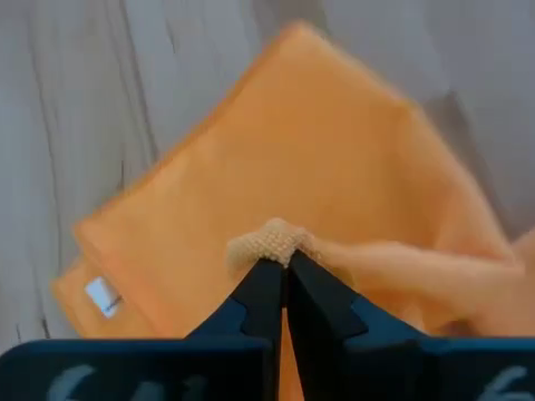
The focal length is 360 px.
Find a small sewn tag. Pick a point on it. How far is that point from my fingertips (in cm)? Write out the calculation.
Where the fingertips would meet: pixel (280, 267), depth ≈ 11.0 cm
Small sewn tag: pixel (99, 290), depth ≈ 19.8 cm
Forward = object depth - fingertip depth = 19.8 - 11.0 = 8.8 cm
Right of the fingertips ≈ -9.1 cm
Down from the fingertips ≈ 2.8 cm
Total distance = sqrt(forward^2 + right^2 + down^2) = sqrt(8.8^2 + (-9.1)^2 + 2.8^2) = 13.0 cm
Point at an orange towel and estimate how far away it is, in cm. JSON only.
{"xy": [314, 152], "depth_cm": 17.6}
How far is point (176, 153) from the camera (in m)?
0.20
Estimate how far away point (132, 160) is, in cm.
21.2
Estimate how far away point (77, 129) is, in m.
0.22
